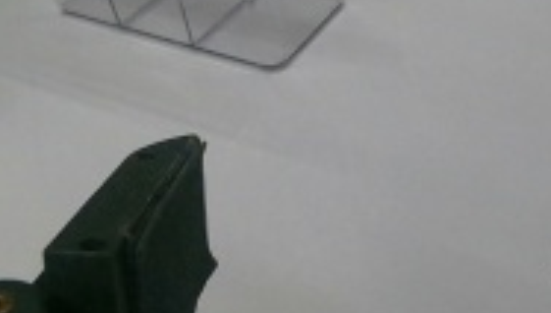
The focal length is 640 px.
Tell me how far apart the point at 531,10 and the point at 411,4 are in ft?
0.171

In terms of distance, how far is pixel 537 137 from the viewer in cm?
21.5

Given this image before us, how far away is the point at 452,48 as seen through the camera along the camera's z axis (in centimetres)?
25.5

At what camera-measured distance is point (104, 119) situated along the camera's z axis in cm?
25.2

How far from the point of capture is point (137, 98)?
25.8 centimetres

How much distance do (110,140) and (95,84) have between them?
3.7 centimetres

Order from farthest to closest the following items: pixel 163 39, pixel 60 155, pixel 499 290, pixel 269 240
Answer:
pixel 163 39 → pixel 60 155 → pixel 269 240 → pixel 499 290

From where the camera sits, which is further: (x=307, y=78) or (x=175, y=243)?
(x=307, y=78)

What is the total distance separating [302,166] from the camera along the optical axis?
0.220m

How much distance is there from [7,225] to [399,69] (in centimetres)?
15.1

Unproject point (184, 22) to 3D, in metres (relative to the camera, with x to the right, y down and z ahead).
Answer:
(-0.036, -0.054, 0.264)

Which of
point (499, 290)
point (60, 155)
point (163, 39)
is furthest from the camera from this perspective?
point (163, 39)

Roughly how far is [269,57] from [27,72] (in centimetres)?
10.5

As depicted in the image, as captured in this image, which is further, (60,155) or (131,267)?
(60,155)

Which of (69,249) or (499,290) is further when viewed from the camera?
(499,290)

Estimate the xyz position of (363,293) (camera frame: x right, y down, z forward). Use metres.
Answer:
(0.026, 0.039, 0.181)

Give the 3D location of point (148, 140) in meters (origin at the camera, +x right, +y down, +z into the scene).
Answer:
(-0.046, -0.006, 0.240)

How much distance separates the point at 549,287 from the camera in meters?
0.174

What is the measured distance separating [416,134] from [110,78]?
0.128m

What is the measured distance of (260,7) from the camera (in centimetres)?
23.6

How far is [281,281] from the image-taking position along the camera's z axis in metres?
0.188

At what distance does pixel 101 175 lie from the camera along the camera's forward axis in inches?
9.08
